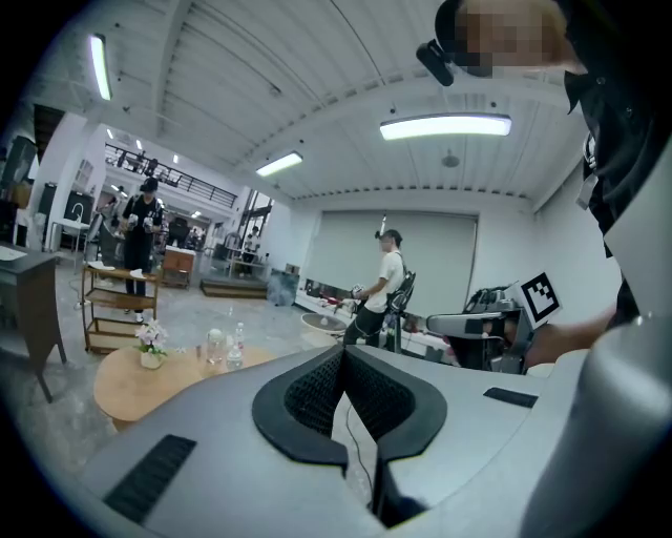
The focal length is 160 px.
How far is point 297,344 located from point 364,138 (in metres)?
2.963

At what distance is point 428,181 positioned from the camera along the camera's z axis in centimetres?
230.8

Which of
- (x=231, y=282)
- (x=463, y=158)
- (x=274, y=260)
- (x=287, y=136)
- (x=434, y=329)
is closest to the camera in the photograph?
(x=434, y=329)

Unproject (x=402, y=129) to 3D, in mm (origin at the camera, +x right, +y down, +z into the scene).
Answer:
(590, -1310, 1160)

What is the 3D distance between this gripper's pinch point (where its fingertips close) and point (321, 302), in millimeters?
3456

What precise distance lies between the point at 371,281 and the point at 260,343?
226.8 cm

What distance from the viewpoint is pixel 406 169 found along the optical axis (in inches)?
86.73

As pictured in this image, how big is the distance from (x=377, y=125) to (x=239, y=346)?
8.245ft

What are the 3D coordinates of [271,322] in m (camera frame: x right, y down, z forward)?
(-1.177, 0.923, 2.525)

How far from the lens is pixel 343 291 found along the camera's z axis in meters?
3.463

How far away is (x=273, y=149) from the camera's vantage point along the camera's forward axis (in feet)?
7.476

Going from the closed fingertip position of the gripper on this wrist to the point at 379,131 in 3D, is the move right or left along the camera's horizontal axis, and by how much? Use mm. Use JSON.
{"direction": "right", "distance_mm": 488}

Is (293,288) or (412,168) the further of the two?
(293,288)

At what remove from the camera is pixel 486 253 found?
6.517ft

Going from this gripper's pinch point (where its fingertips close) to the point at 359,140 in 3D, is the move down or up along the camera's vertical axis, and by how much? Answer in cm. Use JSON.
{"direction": "up", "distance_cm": 182.1}

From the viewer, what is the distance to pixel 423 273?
8.796ft

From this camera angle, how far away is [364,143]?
6.150ft

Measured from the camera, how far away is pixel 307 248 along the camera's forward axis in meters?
3.933

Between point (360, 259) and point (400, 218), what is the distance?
3.891 feet

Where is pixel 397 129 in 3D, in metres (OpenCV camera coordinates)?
(0.544, -1.319, 1.178)

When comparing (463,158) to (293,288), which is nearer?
(463,158)

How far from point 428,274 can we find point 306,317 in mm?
2197

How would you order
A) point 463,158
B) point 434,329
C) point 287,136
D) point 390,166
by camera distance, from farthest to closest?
1. point 390,166
2. point 287,136
3. point 463,158
4. point 434,329

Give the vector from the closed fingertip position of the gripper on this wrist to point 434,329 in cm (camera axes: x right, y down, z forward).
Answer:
(12.5, 3.3, 8.8)

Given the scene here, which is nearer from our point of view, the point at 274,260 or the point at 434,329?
the point at 434,329

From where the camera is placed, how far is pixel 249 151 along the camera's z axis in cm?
235.6

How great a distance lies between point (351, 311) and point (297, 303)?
147.5 centimetres
